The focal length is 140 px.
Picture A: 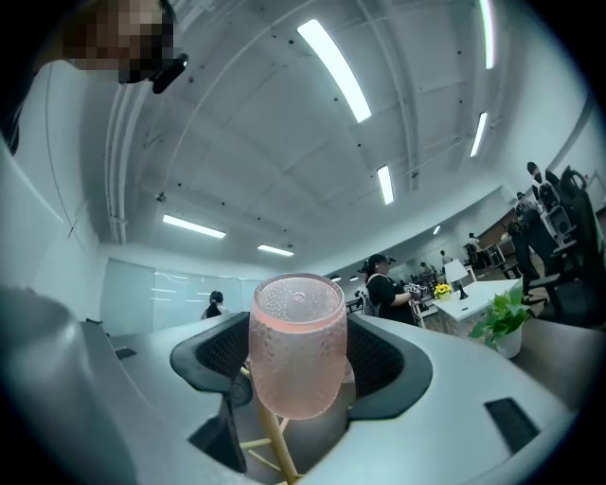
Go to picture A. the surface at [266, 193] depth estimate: 10.7 feet
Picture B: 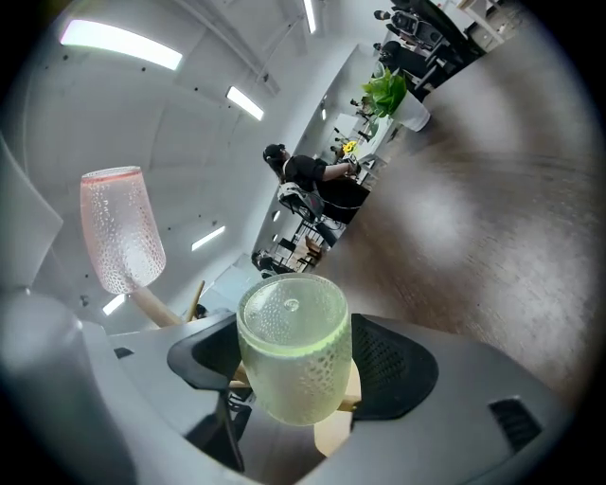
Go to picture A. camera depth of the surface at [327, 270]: 16.0 feet
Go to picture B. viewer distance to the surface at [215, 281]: 12.2 feet
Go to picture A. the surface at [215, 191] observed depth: 9.2 feet
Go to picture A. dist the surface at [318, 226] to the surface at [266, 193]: 7.6 feet
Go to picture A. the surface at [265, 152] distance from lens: 7.8 feet
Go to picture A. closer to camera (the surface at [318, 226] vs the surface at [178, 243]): the surface at [178, 243]
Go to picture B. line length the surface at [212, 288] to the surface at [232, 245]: 6.7 feet
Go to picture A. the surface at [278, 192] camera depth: 10.9 feet
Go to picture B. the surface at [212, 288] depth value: 11.5 feet
